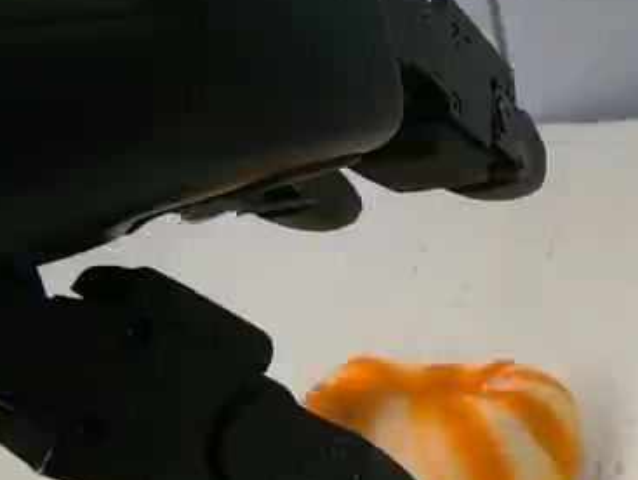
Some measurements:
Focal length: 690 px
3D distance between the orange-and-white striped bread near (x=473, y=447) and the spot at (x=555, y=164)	290mm.
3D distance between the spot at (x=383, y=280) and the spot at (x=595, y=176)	149mm.
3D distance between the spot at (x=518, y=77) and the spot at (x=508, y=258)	195mm.
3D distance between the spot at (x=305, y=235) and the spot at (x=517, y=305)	191mm.
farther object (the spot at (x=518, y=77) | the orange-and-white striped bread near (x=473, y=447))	The spot at (x=518, y=77).
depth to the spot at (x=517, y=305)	323mm.
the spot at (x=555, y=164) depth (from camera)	442mm.
